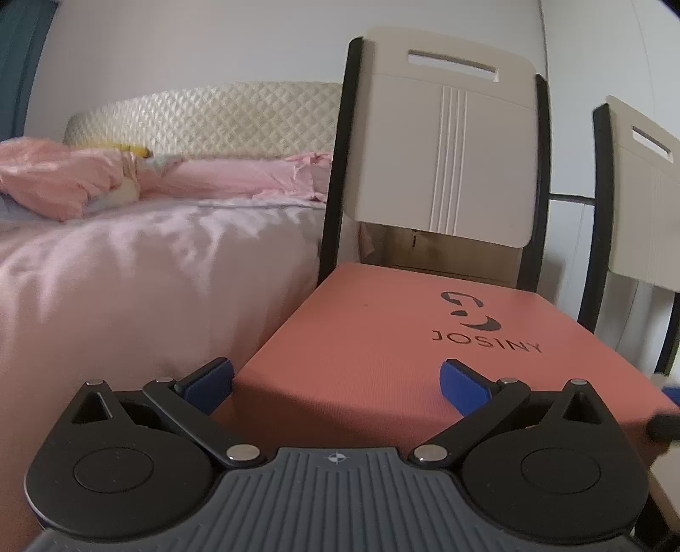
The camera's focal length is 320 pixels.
Prompt: Which is at a greater distance from the camera, the single salmon-pink rectangular cardboard box located at column 383, row 340 or pixel column 229, row 93? Reply in plain English.
Response: The more distant is pixel column 229, row 93.

Prompt: Need depth of pixel column 548, row 348 from the camera. Reply in plain English.
Response: About 20.6 cm from the camera.

Prompt: Is distance camera to pixel column 433, row 153 smaller than 30 cm? (yes/no)
Response: No.

